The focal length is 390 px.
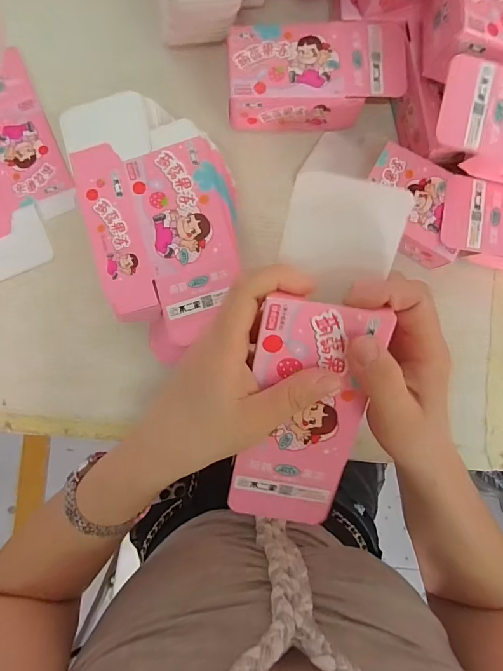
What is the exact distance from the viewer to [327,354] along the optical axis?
218mm

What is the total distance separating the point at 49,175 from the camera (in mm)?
395

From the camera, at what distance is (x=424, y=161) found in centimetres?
35.3

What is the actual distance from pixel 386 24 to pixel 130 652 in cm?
52.6

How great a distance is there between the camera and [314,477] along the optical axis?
25.7 cm

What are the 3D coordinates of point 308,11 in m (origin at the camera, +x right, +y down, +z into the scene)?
(0.061, -0.347, 0.418)

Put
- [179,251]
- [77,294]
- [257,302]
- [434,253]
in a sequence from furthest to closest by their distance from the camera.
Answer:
1. [77,294]
2. [434,253]
3. [179,251]
4. [257,302]

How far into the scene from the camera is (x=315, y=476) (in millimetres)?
257

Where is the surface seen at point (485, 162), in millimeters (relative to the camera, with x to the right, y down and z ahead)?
(185, -137, 309)

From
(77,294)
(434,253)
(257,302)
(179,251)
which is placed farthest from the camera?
(77,294)

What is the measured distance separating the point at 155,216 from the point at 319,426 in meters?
0.212

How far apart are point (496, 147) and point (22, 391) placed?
47.7 cm

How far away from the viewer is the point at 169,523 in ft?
1.545

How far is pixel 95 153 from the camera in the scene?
0.329 metres

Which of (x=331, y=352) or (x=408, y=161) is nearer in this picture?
(x=331, y=352)

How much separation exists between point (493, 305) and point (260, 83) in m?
0.312

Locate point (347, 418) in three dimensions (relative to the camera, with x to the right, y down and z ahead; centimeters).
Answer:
(5.8, 5.0, 23.5)

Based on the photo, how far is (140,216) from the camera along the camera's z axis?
0.325m

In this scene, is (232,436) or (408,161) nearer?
(232,436)

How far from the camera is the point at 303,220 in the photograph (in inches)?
8.87

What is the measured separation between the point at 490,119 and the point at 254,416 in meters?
0.293

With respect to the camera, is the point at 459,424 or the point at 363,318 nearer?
the point at 363,318
